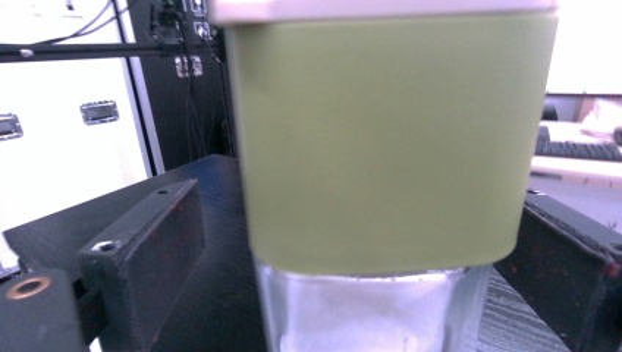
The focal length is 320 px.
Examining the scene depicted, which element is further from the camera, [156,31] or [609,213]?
[609,213]

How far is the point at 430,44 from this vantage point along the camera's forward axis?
0.050 metres

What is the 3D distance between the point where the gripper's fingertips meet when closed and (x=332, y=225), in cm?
5.3

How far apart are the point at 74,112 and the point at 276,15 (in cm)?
181.2

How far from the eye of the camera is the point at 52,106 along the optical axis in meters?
1.404

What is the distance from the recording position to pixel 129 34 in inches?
59.76

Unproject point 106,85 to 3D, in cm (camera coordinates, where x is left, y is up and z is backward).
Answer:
(100.1, 43.9, -155.0)

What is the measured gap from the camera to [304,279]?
0.064m

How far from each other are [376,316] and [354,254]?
0.66 inches

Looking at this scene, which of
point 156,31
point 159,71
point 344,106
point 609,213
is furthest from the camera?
point 159,71

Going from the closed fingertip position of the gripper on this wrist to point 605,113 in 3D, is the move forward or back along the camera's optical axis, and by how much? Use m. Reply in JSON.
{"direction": "forward", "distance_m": 1.074}

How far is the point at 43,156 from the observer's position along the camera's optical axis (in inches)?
55.40

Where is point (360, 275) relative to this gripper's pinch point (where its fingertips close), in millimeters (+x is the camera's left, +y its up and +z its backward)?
(-1, -13, 49)

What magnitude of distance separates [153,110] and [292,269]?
1.881m

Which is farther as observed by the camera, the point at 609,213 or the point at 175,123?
the point at 175,123

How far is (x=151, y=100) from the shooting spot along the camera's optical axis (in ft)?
5.545

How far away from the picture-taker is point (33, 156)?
1.381 metres

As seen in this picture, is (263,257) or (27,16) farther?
(27,16)

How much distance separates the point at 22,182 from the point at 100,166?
30.1 cm

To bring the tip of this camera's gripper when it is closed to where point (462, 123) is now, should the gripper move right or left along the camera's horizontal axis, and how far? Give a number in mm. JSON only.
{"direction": "right", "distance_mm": 17}

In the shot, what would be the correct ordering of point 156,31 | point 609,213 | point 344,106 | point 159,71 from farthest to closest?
point 159,71 > point 609,213 > point 156,31 > point 344,106

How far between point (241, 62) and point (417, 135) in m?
0.032

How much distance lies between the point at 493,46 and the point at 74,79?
184.1 cm

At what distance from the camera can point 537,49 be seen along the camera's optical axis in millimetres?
51

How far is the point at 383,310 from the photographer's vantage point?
67mm

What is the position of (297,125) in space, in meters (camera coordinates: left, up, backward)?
(0.002, 0.008, -0.053)

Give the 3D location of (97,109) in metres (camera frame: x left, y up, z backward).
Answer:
(1.034, 0.320, -1.535)
